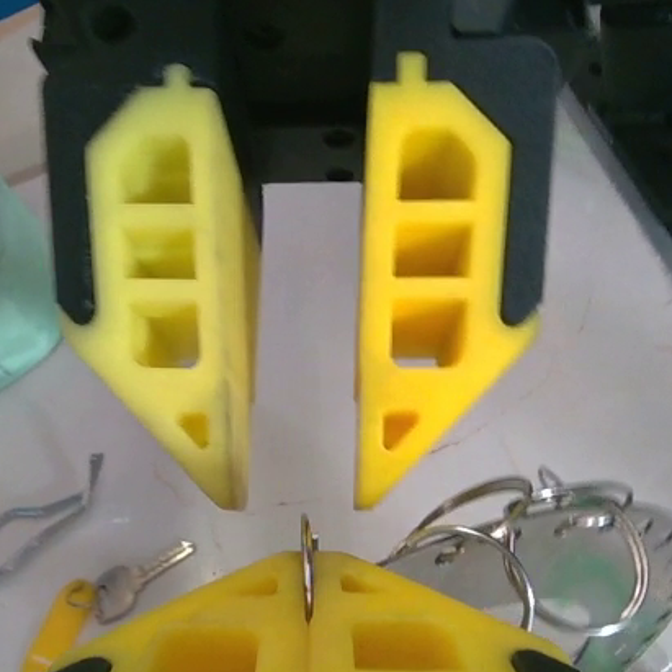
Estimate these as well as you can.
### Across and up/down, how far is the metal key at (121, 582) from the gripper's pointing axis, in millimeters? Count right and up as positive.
(-86, -153)

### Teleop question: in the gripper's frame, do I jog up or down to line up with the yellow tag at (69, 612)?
down

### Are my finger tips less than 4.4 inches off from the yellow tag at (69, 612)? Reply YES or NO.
NO

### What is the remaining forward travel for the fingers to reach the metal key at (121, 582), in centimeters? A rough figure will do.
15

